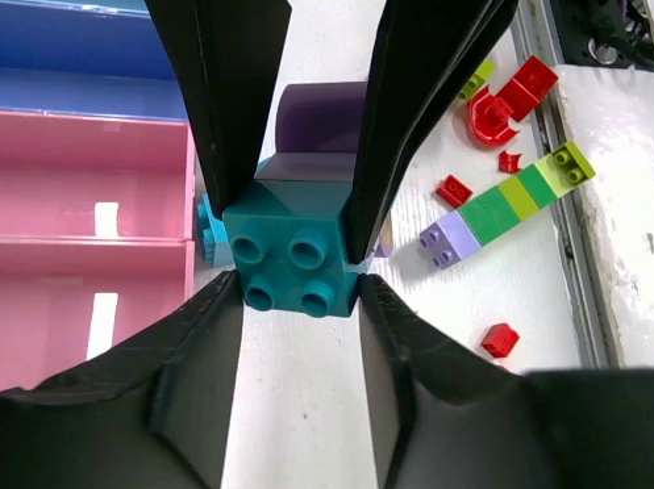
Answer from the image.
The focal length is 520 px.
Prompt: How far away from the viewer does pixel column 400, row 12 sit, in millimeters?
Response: About 85 millimeters from the camera.

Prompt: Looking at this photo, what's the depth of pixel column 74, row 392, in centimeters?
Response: Estimated at 6.6 centimeters.

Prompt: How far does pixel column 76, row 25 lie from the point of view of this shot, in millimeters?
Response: 318 millimeters, roughly.

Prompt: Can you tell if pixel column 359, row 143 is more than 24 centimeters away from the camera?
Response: Nope

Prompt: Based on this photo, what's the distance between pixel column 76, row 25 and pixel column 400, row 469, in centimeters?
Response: I get 34.5 centimeters.

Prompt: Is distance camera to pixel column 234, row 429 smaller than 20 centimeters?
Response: Nope

